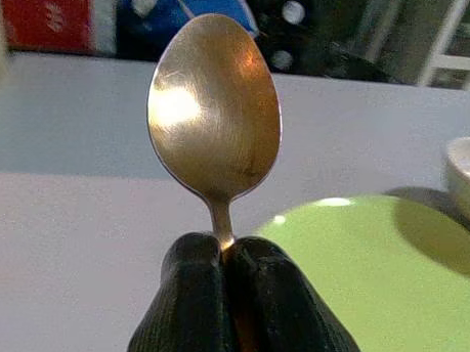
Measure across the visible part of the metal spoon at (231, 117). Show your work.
Real size ≈ 4.2 cm
Endpoints: (164, 165), (273, 88)
Size in the image = sqrt((273 - 164)^2 + (165 - 88)^2) = 133 px
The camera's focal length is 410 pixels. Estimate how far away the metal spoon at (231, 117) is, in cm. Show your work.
Distance from the camera = focal length * real size / size in the image = 410 * 4.2 / 133 = 12.9 cm
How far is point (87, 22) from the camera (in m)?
0.708
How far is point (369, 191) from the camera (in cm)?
40.6
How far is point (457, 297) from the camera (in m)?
0.294
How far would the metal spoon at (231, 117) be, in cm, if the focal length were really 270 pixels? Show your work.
Distance from the camera = focal length * real size / size in the image = 270 * 4.2 / 133 = 8.5 cm
